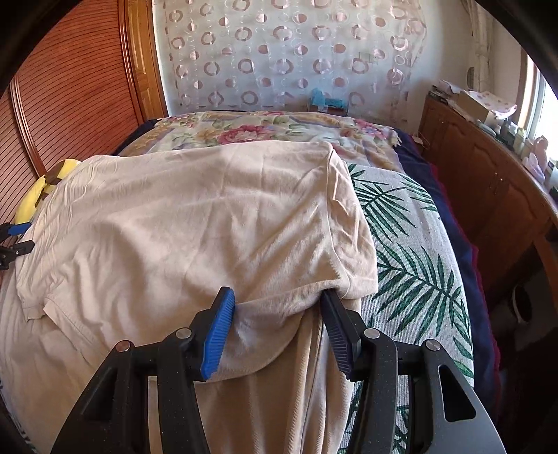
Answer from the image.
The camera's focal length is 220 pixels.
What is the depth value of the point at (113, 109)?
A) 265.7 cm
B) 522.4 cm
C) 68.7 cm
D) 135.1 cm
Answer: C)
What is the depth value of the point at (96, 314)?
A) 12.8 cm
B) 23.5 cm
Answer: A)
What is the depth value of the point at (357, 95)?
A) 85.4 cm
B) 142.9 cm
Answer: B)
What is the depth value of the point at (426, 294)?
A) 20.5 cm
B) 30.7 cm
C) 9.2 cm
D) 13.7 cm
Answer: A)
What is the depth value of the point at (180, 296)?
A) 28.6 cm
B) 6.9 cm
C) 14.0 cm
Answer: C)
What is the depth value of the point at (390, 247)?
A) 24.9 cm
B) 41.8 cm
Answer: A)
